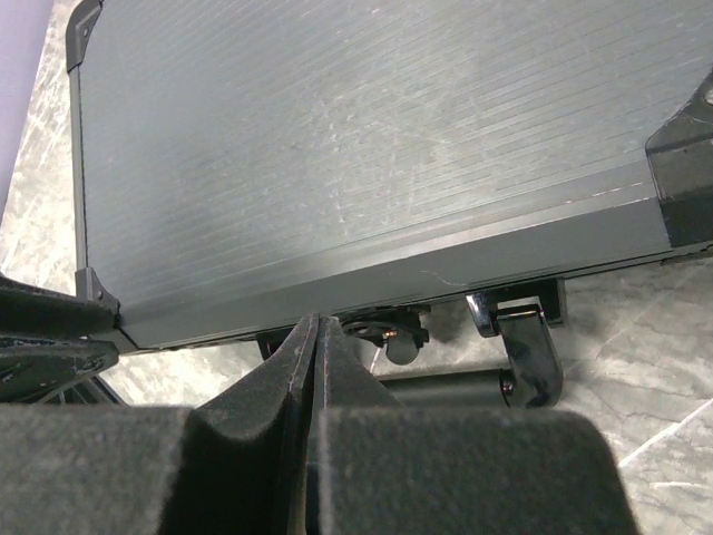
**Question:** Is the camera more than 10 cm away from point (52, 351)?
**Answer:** Yes

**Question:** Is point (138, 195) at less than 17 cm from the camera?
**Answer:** No

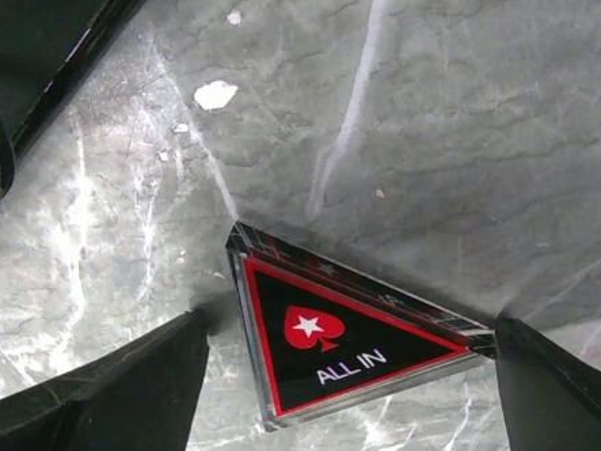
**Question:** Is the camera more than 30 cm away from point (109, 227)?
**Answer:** No

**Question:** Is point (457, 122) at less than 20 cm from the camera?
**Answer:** Yes

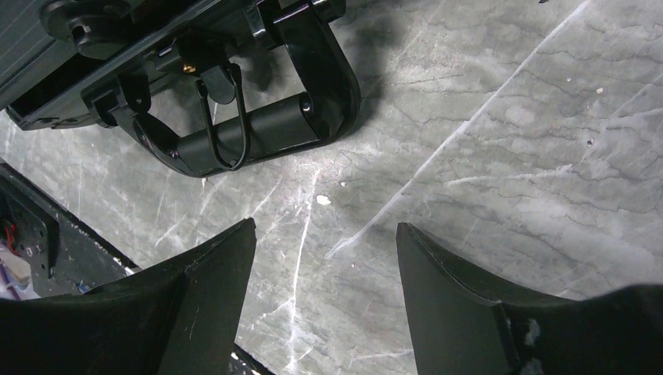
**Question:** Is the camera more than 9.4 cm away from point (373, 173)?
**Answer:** Yes

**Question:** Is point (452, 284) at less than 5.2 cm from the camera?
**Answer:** No

